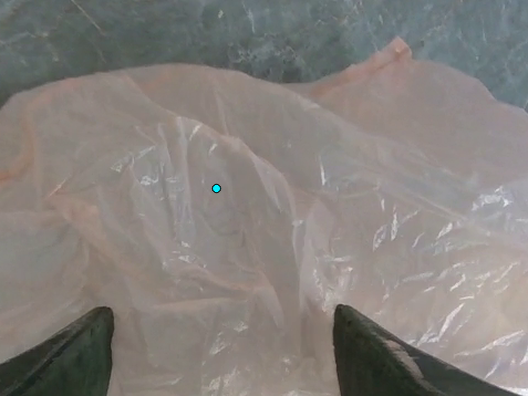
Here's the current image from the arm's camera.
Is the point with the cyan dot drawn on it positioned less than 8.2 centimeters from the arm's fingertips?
yes
